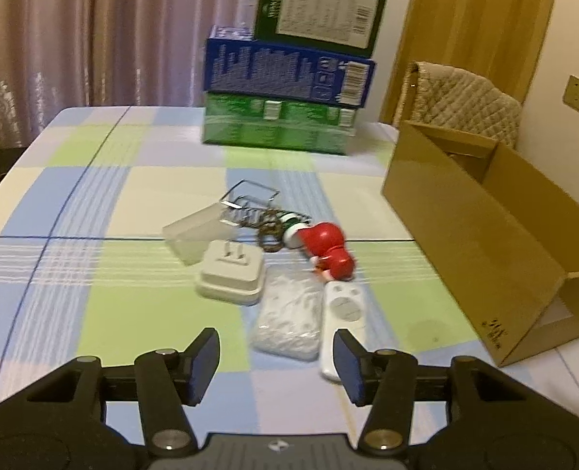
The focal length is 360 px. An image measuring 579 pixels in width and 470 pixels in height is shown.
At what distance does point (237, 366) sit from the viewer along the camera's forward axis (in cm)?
28.4

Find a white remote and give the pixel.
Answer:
(343,323)

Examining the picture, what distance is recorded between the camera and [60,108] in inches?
52.71

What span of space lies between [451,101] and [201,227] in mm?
733

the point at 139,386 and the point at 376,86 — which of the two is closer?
the point at 139,386

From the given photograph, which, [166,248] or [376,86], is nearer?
[166,248]

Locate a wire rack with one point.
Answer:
(250, 197)

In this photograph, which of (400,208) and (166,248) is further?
(400,208)

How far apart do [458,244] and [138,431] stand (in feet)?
1.232

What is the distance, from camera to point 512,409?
2.39 inches

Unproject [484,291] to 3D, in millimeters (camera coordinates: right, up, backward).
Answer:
(211, -59, -347)

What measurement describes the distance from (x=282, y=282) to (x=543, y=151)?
0.993m

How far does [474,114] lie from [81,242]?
93.8 centimetres

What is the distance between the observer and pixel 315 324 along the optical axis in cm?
31.1

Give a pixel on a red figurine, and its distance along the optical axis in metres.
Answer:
(330, 251), 0.383 metres

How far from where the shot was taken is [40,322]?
0.269 metres

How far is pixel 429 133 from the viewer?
20.13 inches

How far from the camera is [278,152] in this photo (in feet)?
2.048

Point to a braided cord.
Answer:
(270,234)

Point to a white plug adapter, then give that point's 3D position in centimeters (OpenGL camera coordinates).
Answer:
(231, 275), at (-5.4, -3.7, -33.2)

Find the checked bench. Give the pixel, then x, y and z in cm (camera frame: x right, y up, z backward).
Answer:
(69, 241), at (-25.2, -0.5, -36.1)

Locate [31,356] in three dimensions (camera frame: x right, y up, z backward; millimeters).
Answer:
(-220, -102, -239)

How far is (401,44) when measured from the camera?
0.758 metres
